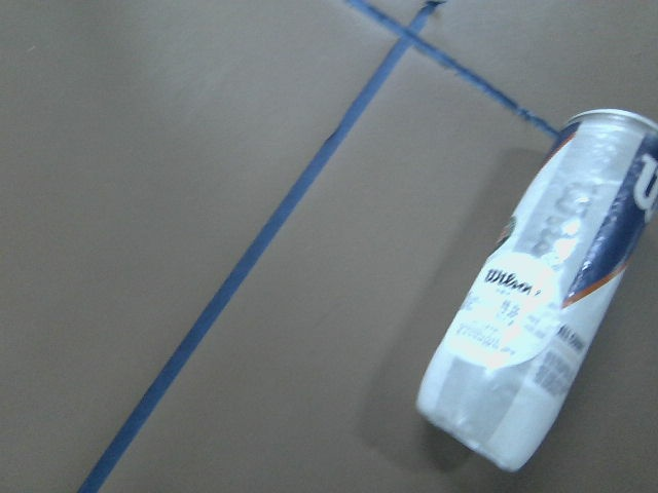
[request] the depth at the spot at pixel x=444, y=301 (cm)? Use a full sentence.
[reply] The spot at pixel x=444, y=301 appears at a camera distance of 33.4 centimetres.
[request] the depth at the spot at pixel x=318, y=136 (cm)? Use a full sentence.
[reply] The spot at pixel x=318, y=136 appears at a camera distance of 34.8 centimetres.
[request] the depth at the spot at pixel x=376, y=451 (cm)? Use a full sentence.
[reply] The spot at pixel x=376, y=451 appears at a camera distance of 30.9 centimetres.
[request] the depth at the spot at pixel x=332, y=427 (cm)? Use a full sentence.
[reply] The spot at pixel x=332, y=427 appears at a camera distance of 30.9 centimetres.
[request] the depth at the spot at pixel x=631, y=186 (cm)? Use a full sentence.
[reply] The spot at pixel x=631, y=186 appears at a camera distance of 28.4 centimetres.
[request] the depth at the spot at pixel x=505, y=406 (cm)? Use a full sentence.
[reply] The spot at pixel x=505, y=406 appears at a camera distance of 25.9 centimetres.
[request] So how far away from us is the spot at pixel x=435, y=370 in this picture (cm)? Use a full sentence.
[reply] From the lens, the spot at pixel x=435, y=370 is about 28.4 centimetres away.
